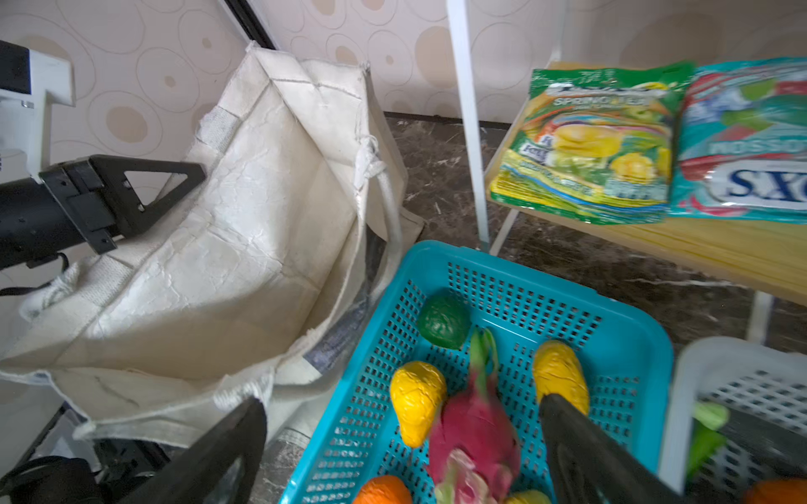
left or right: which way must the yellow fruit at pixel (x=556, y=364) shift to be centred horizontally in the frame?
Left
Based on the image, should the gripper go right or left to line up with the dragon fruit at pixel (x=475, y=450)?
Right
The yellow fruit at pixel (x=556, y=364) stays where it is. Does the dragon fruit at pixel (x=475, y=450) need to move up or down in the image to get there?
Up
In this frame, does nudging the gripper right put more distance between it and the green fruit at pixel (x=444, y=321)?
No
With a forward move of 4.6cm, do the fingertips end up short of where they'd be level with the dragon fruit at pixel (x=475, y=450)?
Yes
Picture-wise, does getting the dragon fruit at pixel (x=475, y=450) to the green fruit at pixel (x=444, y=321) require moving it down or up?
Up
